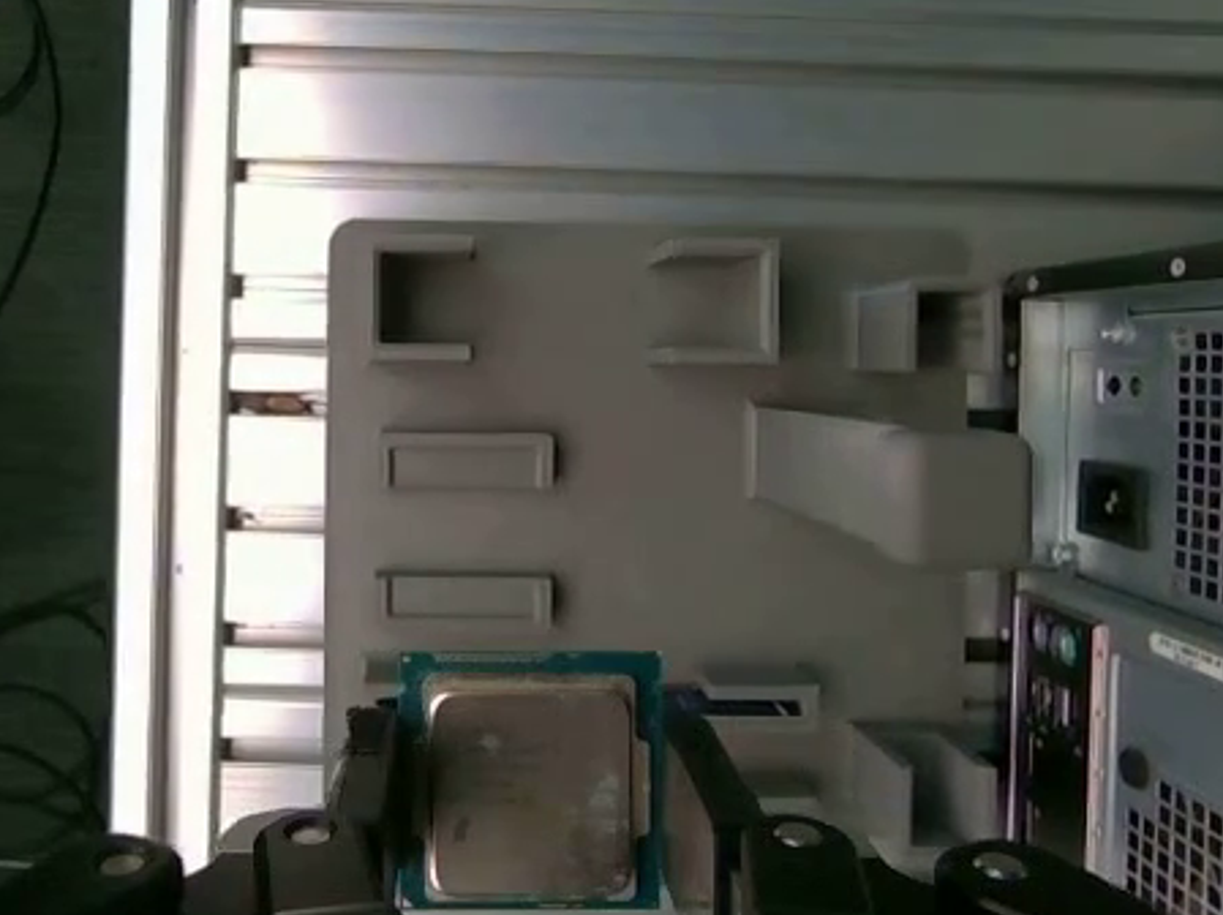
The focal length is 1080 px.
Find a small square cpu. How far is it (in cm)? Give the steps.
Location: (537, 747)
Edge pixels: (529, 657), (529, 905)
Size in pixels = 905 - 657 = 248 px
Physical size ~ 3.4 cm
Distance from the camera = focal length * physical size / size in pixels = 1080 * 3.4 / 248 = 14.8 cm
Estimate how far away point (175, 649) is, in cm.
37.4
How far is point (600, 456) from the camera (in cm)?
36.5
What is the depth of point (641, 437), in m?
0.365
